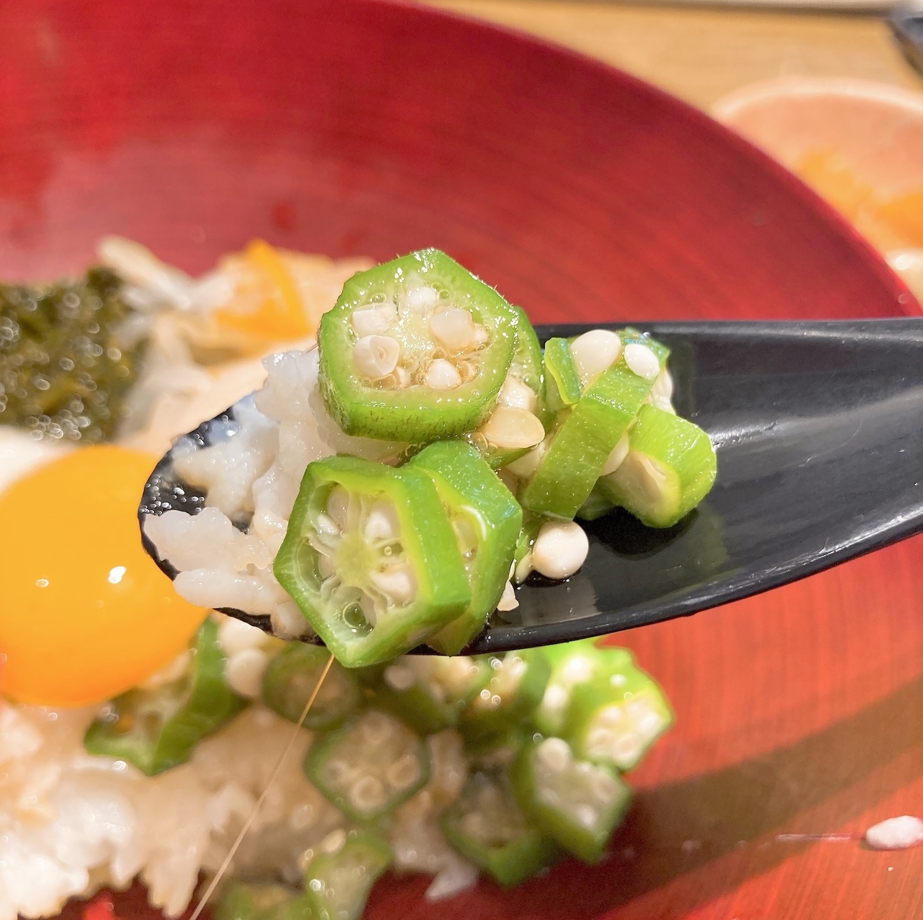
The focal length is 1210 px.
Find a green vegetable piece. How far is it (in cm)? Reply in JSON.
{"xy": [372, 559], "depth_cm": 9.8}
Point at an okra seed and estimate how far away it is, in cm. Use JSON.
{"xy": [512, 428], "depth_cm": 10.4}
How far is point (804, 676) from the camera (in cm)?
13.0
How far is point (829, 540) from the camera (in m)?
0.110
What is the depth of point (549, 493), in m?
0.108
